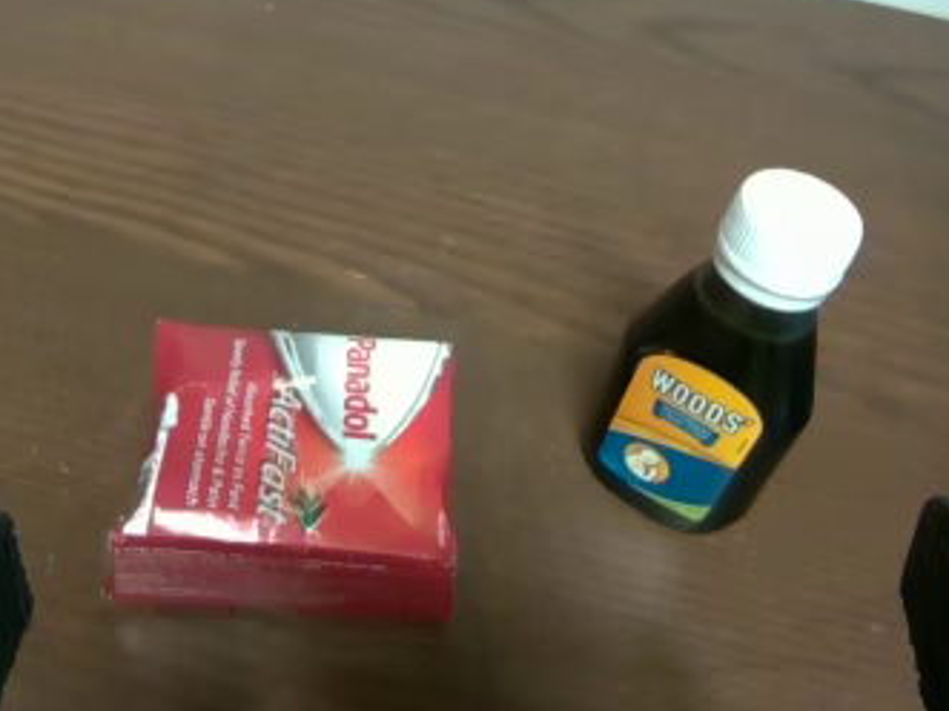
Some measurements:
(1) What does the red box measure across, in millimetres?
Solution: About 76 millimetres.
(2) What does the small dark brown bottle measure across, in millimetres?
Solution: About 47 millimetres.
